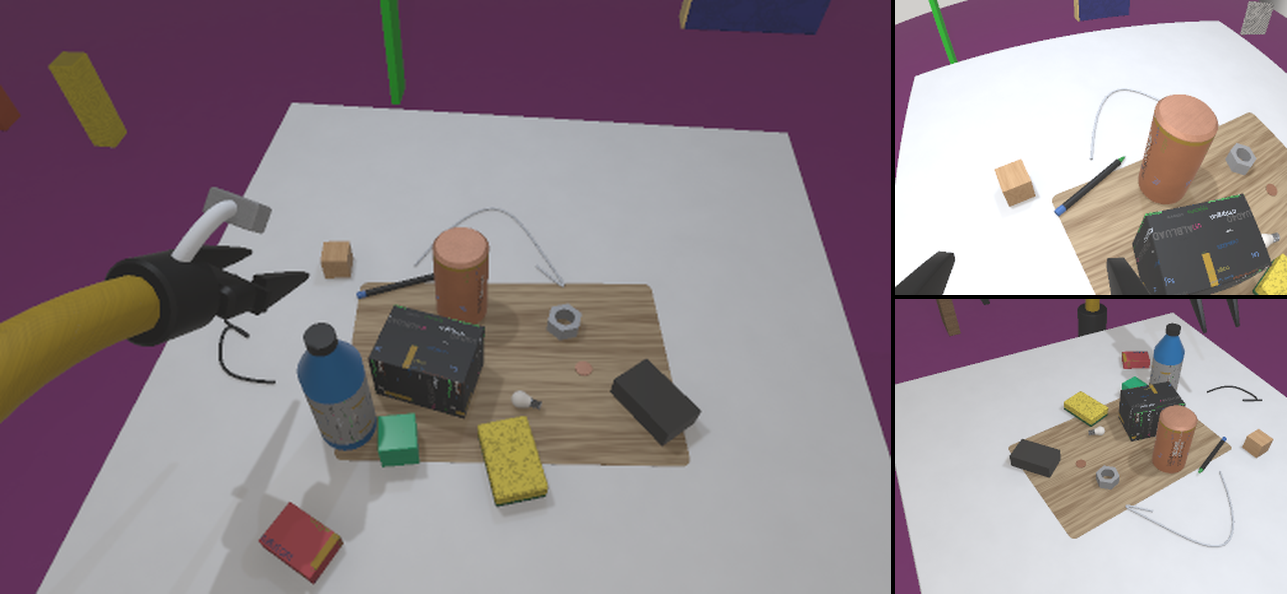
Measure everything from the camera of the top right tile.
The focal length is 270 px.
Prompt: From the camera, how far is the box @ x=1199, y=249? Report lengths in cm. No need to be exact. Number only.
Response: 21

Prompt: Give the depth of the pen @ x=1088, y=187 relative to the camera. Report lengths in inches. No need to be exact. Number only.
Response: 13

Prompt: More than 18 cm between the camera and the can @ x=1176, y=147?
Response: yep

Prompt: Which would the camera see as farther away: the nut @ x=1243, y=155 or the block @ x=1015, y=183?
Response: nut

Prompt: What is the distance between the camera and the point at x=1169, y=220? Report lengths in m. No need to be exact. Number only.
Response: 0.23

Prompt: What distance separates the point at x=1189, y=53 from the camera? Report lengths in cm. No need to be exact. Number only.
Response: 57

